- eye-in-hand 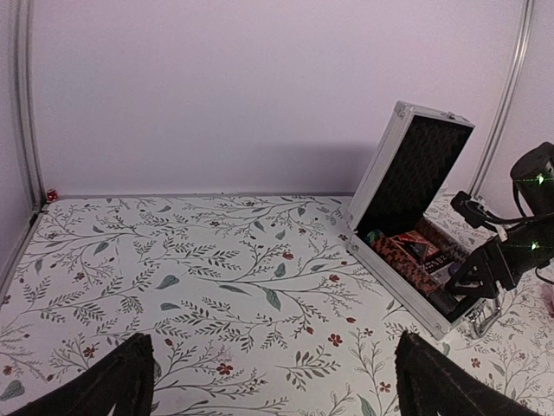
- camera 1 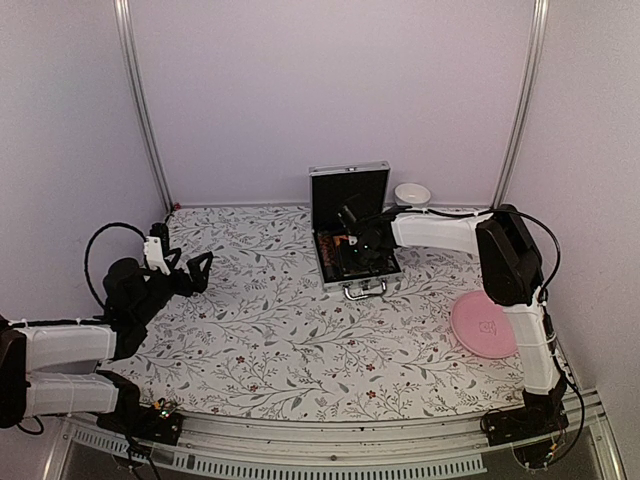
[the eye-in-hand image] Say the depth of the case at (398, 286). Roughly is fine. 37 cm
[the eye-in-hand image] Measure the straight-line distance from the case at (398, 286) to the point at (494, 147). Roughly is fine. 72 cm
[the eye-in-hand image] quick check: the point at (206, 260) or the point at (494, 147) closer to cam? the point at (206, 260)
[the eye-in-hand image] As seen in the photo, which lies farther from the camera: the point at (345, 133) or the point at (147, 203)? the point at (345, 133)
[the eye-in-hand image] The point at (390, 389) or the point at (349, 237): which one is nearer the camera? the point at (390, 389)
